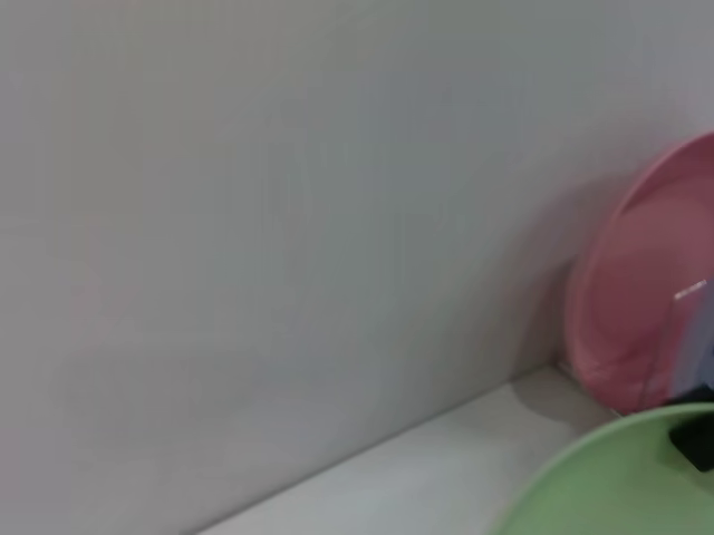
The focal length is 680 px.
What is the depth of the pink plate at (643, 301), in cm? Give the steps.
Actual size ≈ 17.0 cm
Edge pixels: (597, 397), (690, 142)
Size in the image = √((690 − 597)² + (397 − 142)²) = 271 px
Distance = focal length × actual size / size in the image = 680 × 17.0 / 271 = 42.7 cm
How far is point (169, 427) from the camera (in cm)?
36.2
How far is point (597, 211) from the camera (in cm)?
45.4
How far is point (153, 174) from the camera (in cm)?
28.4
